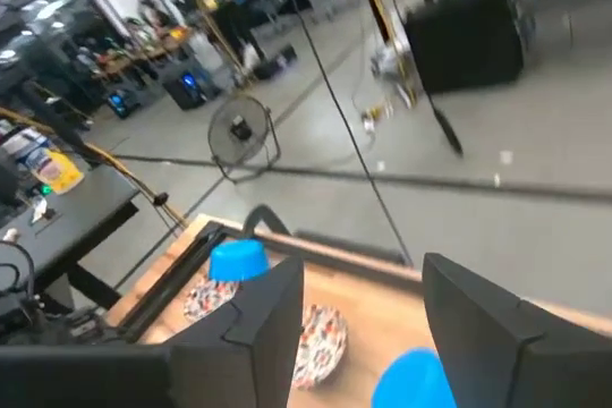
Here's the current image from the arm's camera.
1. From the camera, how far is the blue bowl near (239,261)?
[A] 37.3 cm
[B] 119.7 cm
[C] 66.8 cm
[C]
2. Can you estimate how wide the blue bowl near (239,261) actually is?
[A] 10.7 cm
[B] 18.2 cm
[A]
